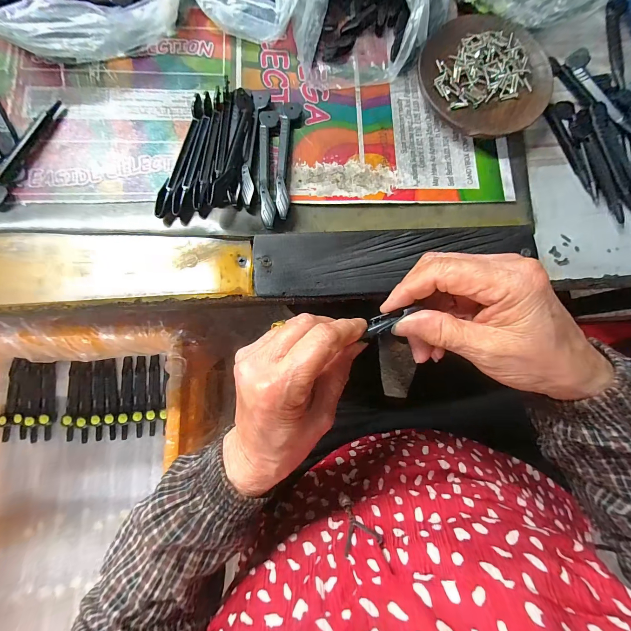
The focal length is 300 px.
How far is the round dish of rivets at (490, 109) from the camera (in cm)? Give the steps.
Edge pixels: (418, 73), (552, 73)
Actual size ≈ 12.1 cm
Apparent size = 552 − 418 = 134 px
Depth = focal length × actual size / apparent size = 300 × 12.1 / 134 = 27.1 cm
